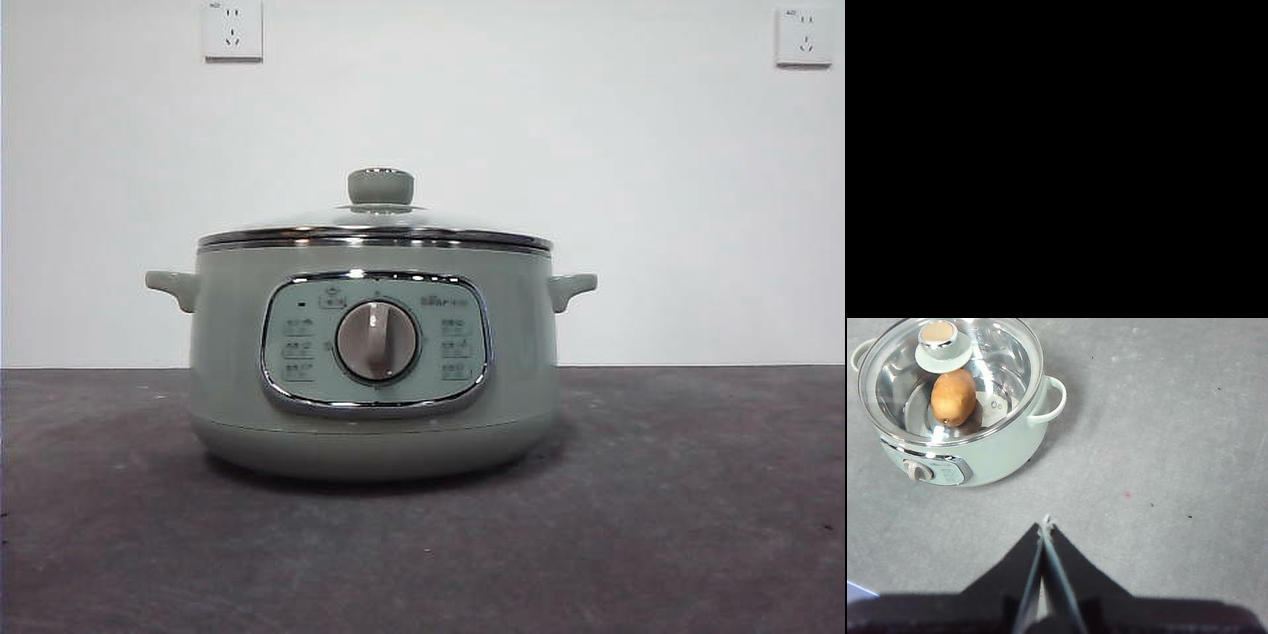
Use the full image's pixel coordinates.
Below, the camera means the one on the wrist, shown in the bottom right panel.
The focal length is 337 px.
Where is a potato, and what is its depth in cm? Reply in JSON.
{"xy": [953, 398], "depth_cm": 45.1}
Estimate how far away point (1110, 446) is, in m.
0.535
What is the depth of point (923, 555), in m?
0.465
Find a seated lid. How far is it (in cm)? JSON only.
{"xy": [939, 352], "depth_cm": 41.2}
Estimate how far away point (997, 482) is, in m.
0.512
